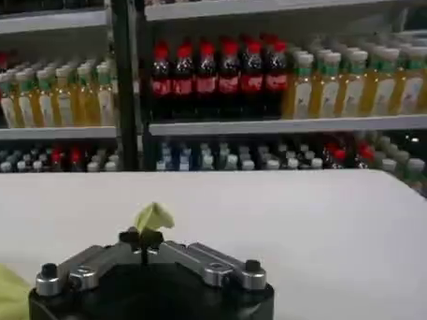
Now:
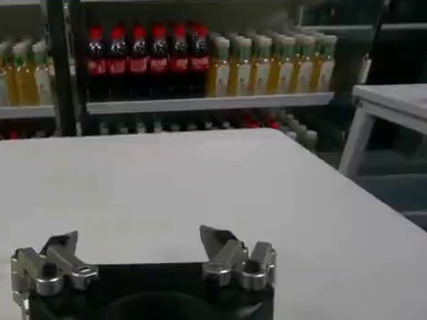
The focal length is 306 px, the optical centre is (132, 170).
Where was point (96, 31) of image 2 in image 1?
[162, 50]
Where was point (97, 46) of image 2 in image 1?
[162, 65]
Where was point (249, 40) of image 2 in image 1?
[337, 54]
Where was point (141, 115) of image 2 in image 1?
[206, 136]
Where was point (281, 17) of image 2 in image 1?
[377, 22]
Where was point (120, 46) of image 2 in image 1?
[187, 65]
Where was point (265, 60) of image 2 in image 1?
[358, 76]
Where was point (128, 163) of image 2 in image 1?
[196, 209]
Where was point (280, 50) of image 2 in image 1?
[378, 65]
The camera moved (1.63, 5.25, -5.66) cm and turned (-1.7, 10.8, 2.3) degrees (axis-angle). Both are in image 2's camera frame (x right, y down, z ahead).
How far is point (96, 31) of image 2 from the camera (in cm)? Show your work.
In image 1: (162, 50)
Lens distortion: small
Without the rotation = (162, 50) rotated by (1.7, -10.8, -2.3) degrees = (99, 39)
Disparity in y = 39 - 31 = 8 px, too small to triangulate
Estimated depth ~ 100.2 cm
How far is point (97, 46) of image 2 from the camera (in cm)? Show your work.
In image 1: (162, 65)
Lens distortion: small
Without the rotation = (162, 65) rotated by (1.7, -10.8, -2.3) degrees = (100, 55)
Disparity in y = 55 - 46 = 9 px, too small to triangulate
Estimated depth ~ 101.2 cm
